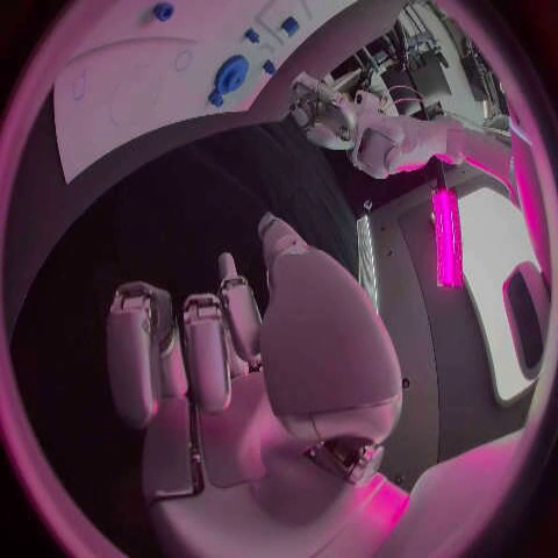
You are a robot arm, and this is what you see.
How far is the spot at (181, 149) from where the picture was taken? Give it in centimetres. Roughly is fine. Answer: Looks like 24 cm.
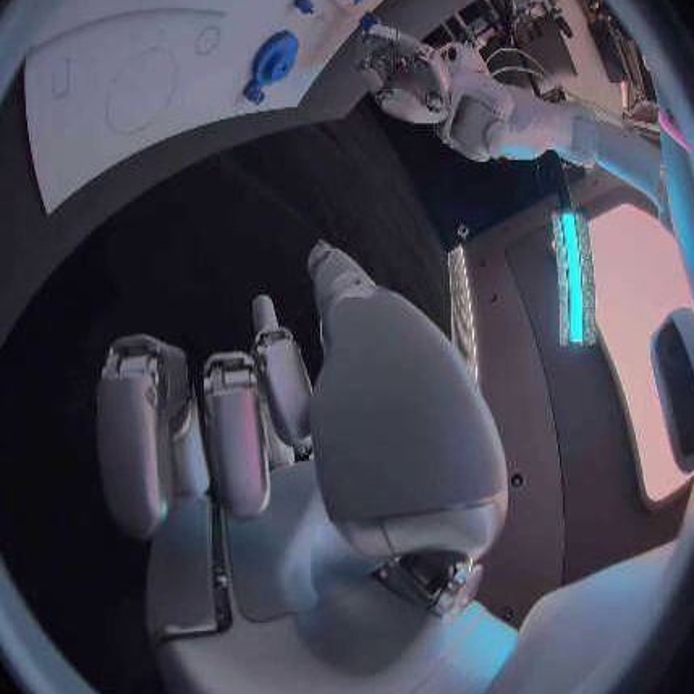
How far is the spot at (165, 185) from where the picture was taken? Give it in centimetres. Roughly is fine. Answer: Looks like 18 cm.
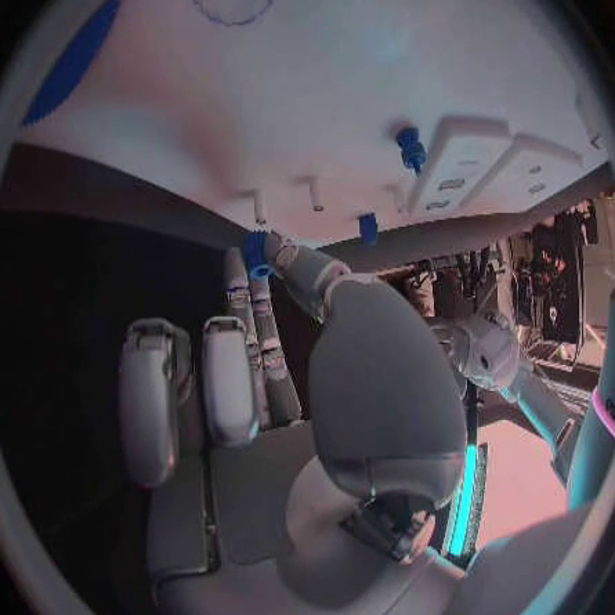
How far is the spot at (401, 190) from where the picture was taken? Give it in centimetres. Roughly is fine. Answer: Looks like 14 cm.
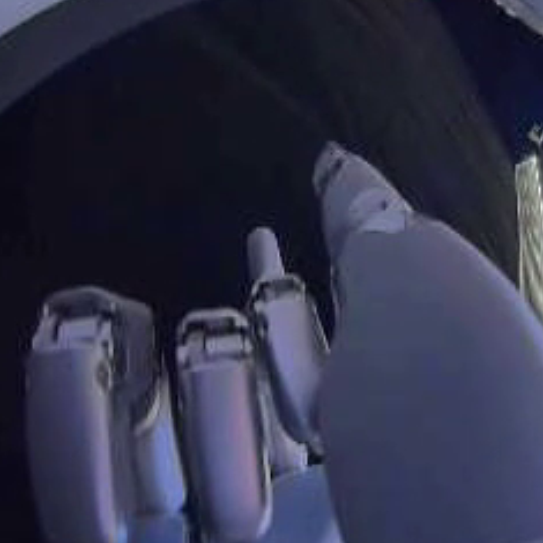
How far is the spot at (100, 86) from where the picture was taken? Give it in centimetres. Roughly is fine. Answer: Looks like 24 cm.
